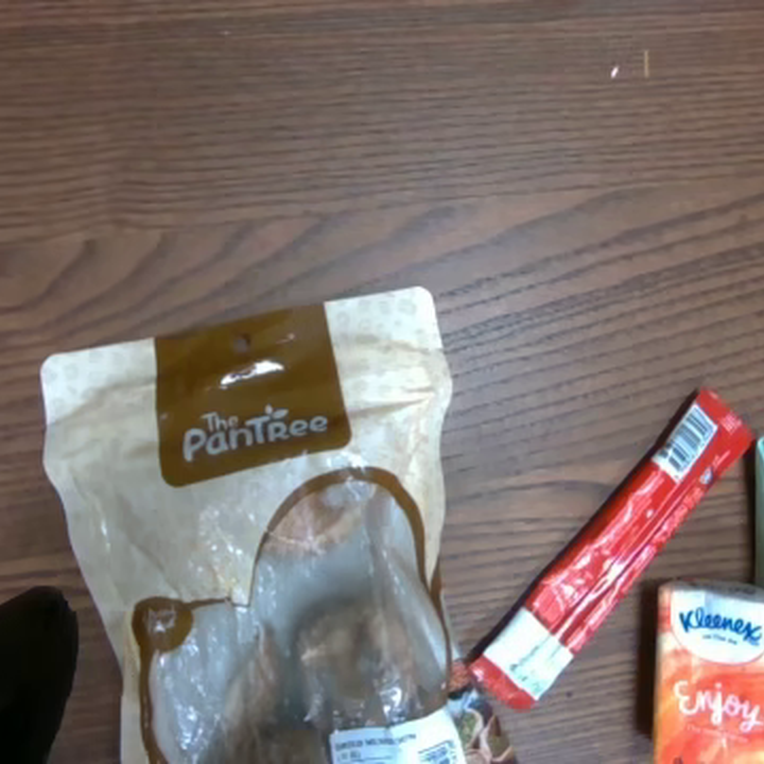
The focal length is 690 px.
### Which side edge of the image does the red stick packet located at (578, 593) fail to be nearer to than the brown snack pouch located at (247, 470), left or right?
Left.

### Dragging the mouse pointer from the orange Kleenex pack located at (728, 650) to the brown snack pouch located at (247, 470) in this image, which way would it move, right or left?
Left.

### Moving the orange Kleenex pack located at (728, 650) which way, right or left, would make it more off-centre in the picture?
Right.

